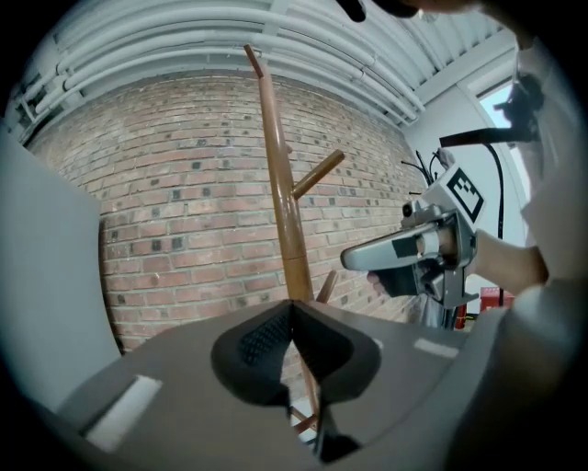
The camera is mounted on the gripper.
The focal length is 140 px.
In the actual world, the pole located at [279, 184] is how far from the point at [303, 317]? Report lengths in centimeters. 15.3 centimeters
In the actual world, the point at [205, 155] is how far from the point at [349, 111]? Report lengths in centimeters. 120.2 centimeters
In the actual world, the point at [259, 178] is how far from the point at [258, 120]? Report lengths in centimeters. 35.4 centimeters
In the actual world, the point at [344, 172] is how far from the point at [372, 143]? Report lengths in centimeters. 55.9 centimeters
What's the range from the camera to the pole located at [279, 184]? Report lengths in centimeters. 17.5 centimeters
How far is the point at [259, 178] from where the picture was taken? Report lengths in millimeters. 527 millimeters
